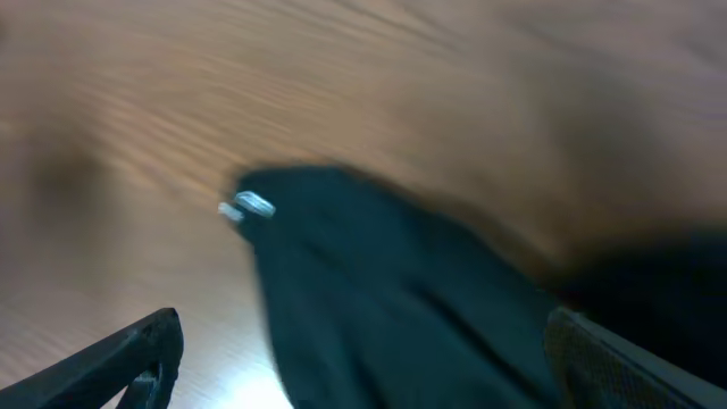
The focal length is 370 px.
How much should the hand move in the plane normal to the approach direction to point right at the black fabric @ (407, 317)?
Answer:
33 mm right and 114 mm down
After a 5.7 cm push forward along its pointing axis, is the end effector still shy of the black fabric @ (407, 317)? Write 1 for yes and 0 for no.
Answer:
1
